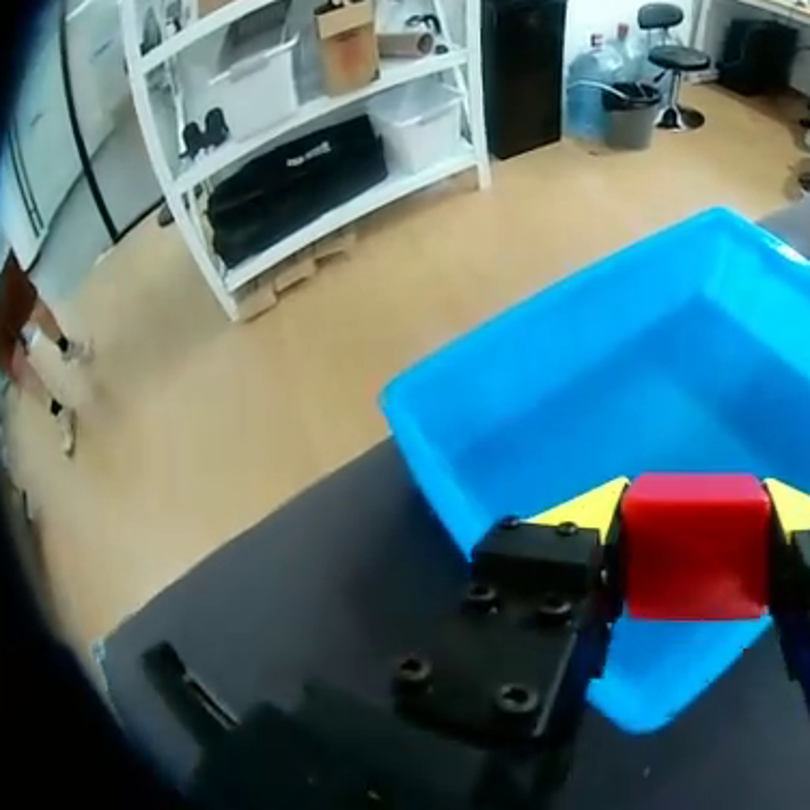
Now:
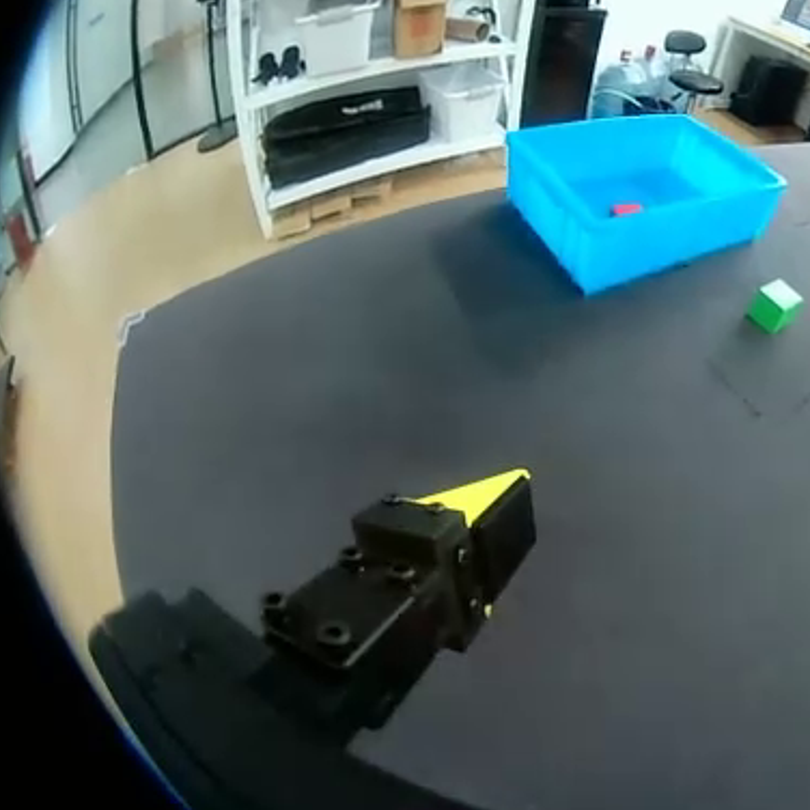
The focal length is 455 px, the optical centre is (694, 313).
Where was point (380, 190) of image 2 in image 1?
[344, 244]
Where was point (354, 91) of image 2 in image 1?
[297, 137]
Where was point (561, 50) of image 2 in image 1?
[521, 46]
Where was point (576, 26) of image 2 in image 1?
[534, 17]
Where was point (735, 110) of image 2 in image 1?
[724, 81]
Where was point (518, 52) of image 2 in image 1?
[470, 59]
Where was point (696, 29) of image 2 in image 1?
[671, 0]
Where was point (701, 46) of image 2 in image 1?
[678, 17]
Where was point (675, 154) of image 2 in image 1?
[715, 278]
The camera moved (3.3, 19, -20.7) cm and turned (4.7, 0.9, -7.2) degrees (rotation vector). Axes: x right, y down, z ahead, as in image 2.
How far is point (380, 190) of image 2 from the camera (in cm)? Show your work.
In image 1: (344, 244)
Lens distortion: too large to triangulate
Estimated depth ≈ 139.3 cm
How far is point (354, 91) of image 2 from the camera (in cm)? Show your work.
In image 1: (297, 137)
Lens distortion: too large to triangulate
Estimated depth ≈ 131.7 cm
